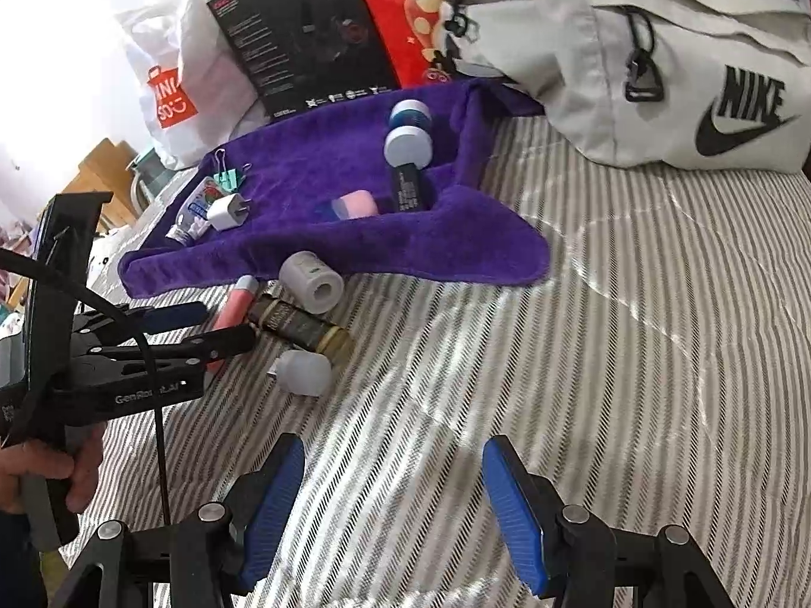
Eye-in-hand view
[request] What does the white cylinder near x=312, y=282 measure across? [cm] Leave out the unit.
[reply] 2.6
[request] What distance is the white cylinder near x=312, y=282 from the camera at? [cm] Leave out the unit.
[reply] 20.0
